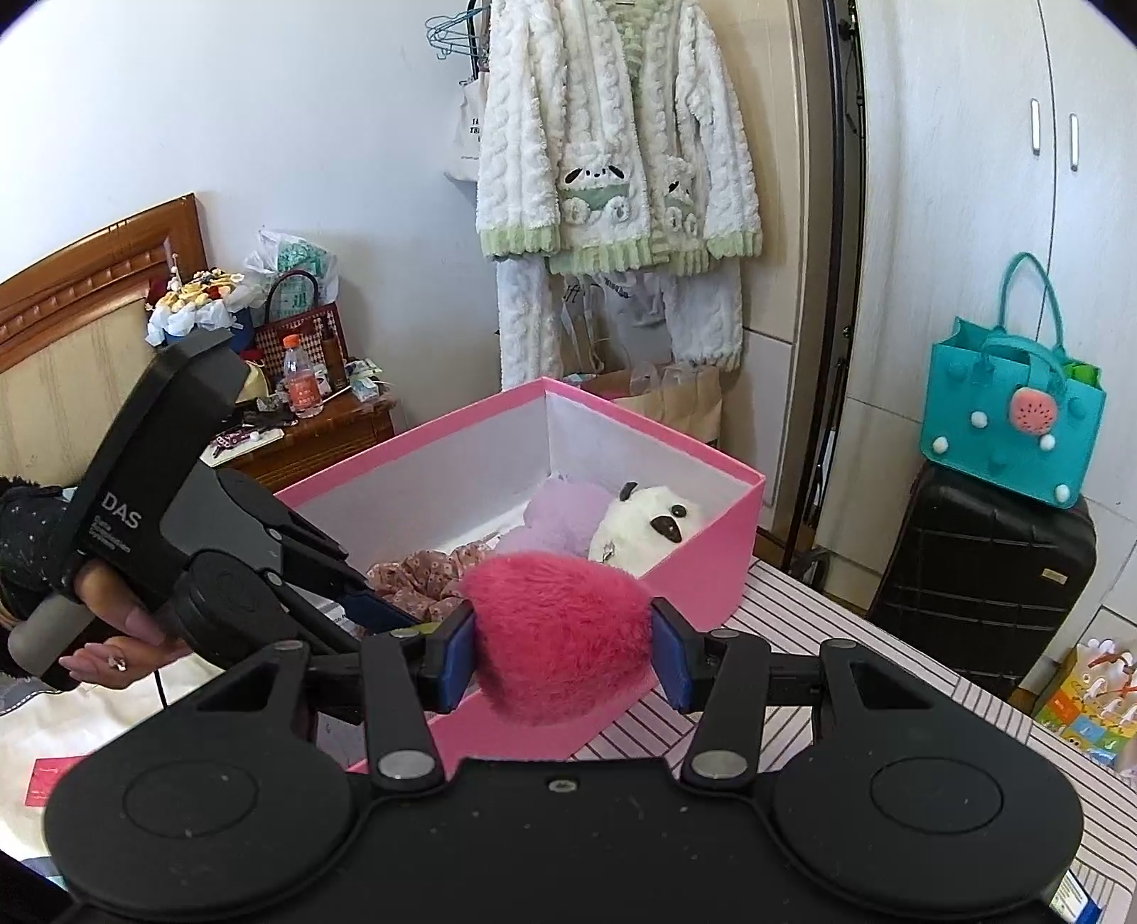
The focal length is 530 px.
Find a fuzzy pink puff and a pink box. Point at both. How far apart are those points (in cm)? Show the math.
Fuzzy pink puff: at (562, 630), depth ≈ 13.0 cm
Pink box: at (460, 476), depth ≈ 39.5 cm
Gap across the image ≈ 9.0 cm
Depth gap = 39.5 - 13.0 = 26.5 cm
Straight-line distance = √(gap across the image² + depth gap²) = √(9.0² + 26.5²) = 28.0 cm
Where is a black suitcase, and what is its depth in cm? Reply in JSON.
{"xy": [988, 569], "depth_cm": 61.1}
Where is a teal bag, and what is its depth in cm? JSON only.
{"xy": [1012, 412], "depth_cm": 52.9}
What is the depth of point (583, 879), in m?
0.039
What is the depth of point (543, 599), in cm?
13.4
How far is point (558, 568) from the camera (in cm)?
14.6
